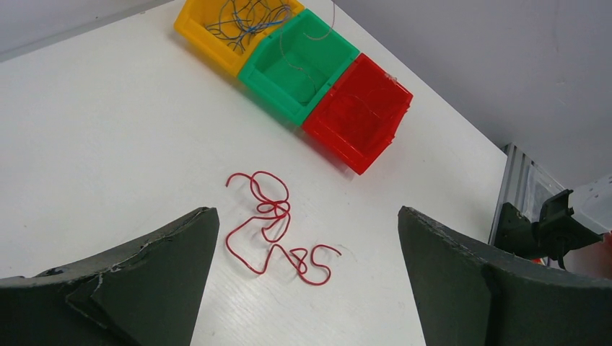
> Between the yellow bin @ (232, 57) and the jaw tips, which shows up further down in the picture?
The jaw tips
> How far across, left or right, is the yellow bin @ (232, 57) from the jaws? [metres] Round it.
Left by 0.11 metres
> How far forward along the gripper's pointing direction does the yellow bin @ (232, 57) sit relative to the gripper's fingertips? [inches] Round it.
14 inches
